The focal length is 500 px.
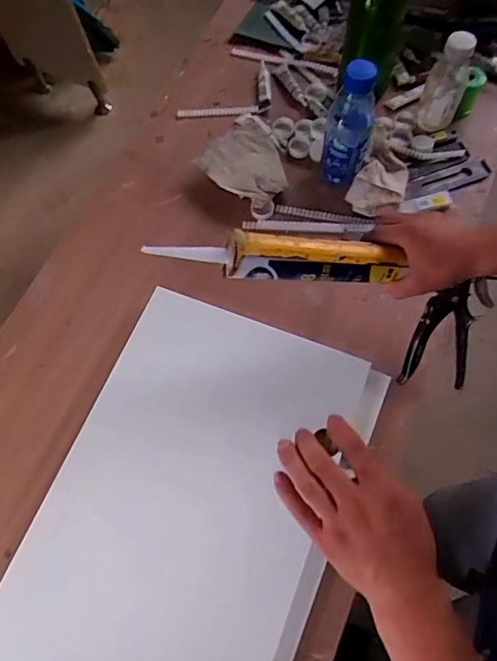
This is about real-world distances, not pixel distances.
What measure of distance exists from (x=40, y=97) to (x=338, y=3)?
1371 millimetres

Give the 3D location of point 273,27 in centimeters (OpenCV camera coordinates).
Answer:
(5.9, -71.5, 116.7)

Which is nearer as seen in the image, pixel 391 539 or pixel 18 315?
pixel 391 539

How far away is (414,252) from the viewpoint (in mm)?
545

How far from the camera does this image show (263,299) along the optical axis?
750 millimetres

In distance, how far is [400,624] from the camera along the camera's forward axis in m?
0.343

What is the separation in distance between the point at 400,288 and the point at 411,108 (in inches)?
21.34

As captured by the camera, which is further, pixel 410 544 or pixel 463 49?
pixel 463 49

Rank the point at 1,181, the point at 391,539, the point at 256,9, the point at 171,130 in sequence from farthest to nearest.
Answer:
the point at 1,181 → the point at 256,9 → the point at 171,130 → the point at 391,539

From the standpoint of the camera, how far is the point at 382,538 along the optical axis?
1.182ft

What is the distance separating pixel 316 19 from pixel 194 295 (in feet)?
2.867

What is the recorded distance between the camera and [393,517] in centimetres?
36.7

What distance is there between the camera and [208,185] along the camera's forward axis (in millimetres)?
799

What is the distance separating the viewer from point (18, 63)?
1950mm

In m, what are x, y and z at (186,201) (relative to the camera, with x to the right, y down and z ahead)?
(-0.103, -0.216, 0.830)

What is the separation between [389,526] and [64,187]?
1.634 metres

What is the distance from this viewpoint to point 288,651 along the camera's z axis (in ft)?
1.830

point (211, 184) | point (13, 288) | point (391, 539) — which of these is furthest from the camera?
point (13, 288)

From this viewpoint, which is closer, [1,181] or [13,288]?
[13,288]

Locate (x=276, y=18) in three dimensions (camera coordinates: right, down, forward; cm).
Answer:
(6.8, -75.9, 120.3)

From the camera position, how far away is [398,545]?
359 millimetres

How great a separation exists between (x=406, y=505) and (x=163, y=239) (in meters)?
0.627

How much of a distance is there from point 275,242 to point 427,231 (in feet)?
0.544
